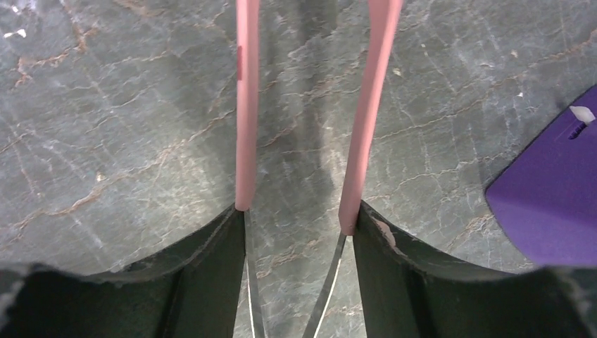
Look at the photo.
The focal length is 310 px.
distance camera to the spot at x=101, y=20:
5.7 inches.
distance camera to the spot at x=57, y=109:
5.9 inches.
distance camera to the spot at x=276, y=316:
7.3 inches.
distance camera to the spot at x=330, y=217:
7.0 inches.
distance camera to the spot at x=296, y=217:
6.9 inches.
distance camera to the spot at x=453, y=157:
7.2 inches.
